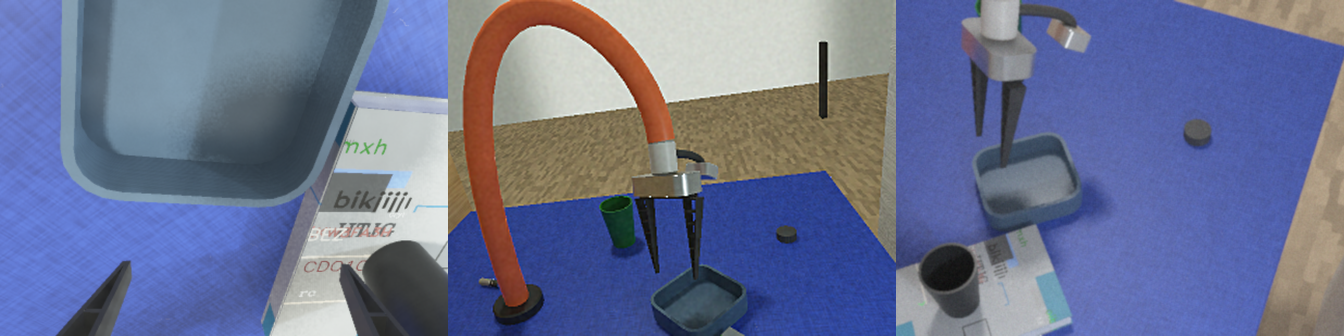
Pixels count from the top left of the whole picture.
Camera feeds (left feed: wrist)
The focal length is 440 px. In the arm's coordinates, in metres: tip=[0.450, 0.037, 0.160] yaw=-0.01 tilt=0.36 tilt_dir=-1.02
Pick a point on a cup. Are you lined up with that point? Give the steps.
Cup: at (433, 304)
Going straight down, the gripper lands at: (201, 128)
Error right in the picture: about 0.119 m
Error up in the picture: about -0.087 m
Picture right, in the arm's axes = (cos(yaw), sin(yaw)) = (cos(-0.01), sin(-0.01)) = (1.000, -0.010)
Picture up, in the arm's axes = (-sin(yaw), cos(yaw)) = (0.010, 1.000)
Move = error right * picture right + error up * picture up = 0.119 * (1.000, -0.010) + (-0.087) * (0.010, 1.000) = (0.118, -0.088) m
Goal = tip + move = (0.450, 0.037) + (0.118, -0.088) = (0.568, -0.051) m
Length of the move = sqrt(0.118^2 + (-0.088)^2) = 0.147 m
Lined up (within 0.02 m)? 0.147 >= 0.02, so no
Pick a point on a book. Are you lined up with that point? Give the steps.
Book: at (402, 193)
Going straight down, the gripper lands at: (201, 128)
Error right in the picture: about 0.120 m
Error up in the picture: about -0.050 m
Picture right, in the arm's axes = (cos(yaw), sin(yaw)) = (cos(-0.01), sin(-0.01)) = (1.000, -0.010)
Picture up, in the arm's axes = (-sin(yaw), cos(yaw)) = (0.010, 1.000)
Move = error right * picture right + error up * picture up = 0.120 * (1.000, -0.010) + (-0.050) * (0.010, 1.000) = (0.119, -0.051) m
Goal = tip + move = (0.450, 0.037) + (0.119, -0.051) = (0.569, -0.014) m
Length of the move = sqrt(0.119^2 + (-0.051)^2) = 0.129 m
Lined up (within 0.02 m)? 0.129 >= 0.02, so no
